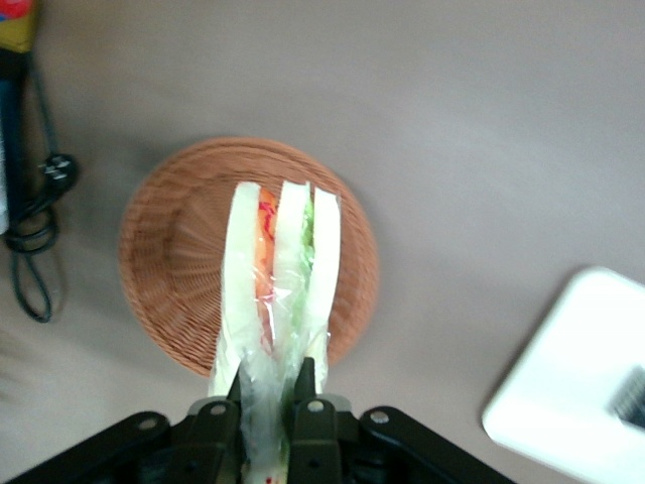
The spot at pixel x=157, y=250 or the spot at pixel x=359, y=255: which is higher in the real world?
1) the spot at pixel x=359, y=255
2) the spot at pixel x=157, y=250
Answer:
1)
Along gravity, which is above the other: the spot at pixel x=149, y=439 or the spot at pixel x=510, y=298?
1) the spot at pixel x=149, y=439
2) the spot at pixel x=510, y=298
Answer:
1)
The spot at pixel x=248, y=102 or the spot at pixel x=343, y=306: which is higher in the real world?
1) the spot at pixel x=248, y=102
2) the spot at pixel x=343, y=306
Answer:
2)
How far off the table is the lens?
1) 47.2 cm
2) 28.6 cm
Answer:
1)
